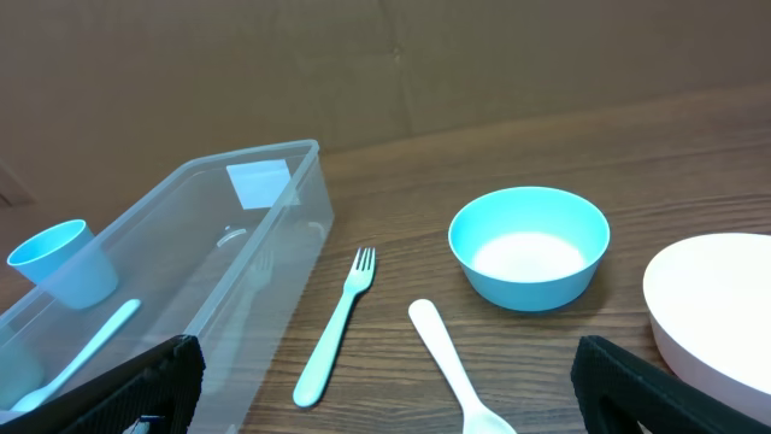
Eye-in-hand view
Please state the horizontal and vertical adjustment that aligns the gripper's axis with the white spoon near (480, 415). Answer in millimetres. Shift 59mm right and 137mm down.
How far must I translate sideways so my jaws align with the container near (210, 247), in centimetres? Roughly 21.4cm left.
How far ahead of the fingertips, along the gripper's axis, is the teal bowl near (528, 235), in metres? Around 0.251m to go.
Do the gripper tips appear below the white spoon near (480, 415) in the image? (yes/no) No.
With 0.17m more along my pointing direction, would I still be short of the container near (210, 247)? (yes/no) Yes.
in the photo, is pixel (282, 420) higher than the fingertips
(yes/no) No.
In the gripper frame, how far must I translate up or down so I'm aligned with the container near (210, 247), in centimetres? The gripper should go 16.5cm down.
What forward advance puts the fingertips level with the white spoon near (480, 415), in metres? About 0.093m along the axis.
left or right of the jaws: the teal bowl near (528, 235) Right, that's it.
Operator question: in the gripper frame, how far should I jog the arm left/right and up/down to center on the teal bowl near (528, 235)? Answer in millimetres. Move the gripper 134mm right and 96mm down.
